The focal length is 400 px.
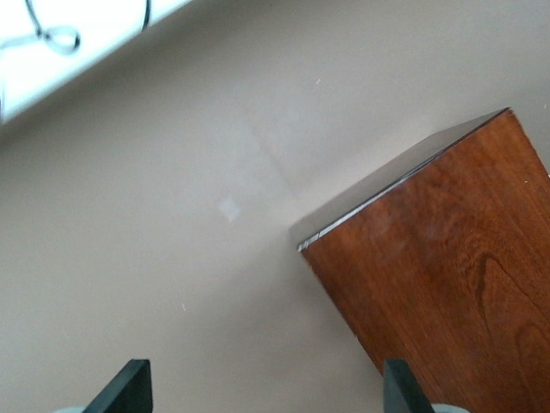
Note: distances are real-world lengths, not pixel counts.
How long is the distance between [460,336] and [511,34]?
466 millimetres

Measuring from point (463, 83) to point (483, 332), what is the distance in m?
0.376

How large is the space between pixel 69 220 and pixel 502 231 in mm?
577

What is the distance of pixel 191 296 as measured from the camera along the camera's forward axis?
0.603m

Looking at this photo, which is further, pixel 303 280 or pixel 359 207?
pixel 303 280

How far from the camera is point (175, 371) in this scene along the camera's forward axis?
1.992ft

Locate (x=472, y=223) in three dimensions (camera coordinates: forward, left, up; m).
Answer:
(0.394, -0.202, -0.017)

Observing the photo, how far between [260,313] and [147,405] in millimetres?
464

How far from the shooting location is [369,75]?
0.590 metres

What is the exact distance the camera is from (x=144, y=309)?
604 mm

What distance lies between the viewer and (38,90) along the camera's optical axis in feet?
1.778

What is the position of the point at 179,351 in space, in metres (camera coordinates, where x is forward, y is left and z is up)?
(0.606, 0.147, -0.223)

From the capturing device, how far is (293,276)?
1.975 feet

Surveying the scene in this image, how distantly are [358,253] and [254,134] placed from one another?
27.5 centimetres

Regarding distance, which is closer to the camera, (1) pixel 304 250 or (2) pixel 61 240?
(1) pixel 304 250

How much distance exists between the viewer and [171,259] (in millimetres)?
601

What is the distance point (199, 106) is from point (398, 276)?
0.375 meters

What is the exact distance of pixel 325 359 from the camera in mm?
606

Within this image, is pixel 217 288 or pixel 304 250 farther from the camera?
pixel 217 288

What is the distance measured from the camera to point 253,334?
0.605 meters

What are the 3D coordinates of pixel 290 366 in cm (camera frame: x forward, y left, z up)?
(60.7, -2.5, -25.0)
